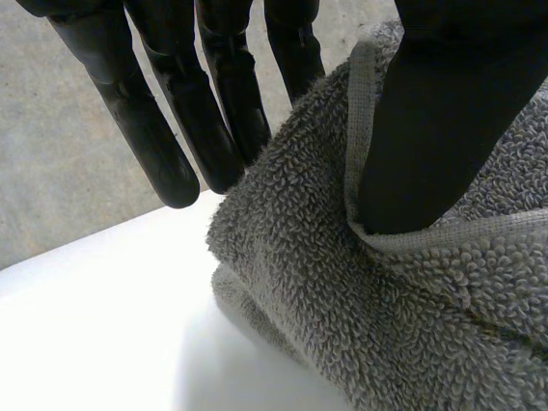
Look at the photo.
What is the true 3D distance from the spot at pixel (23, 89) to the spot at pixel (79, 229), in millimeters? About 218 mm
What is the true 3D distance from the spot at pixel (23, 349) to the spot at pixel (16, 249), in millimeters? About 345 mm
What is the true 3D distance from the spot at pixel (41, 48) to the spot at pixel (33, 130), in millimeters? About 116 mm
How much more depth does the spot at pixel (41, 48) have than the spot at pixel (23, 349), in millimeters? About 218 mm
Report the depth value at the spot at pixel (79, 229). Use millimeters. About 608 mm
How far does the spot at pixel (23, 89) lie from the point of view of this shot, in millimeters? About 542 mm
How far away from the viewer does the spot at pixel (33, 130) sit, in millimeters? About 558 mm
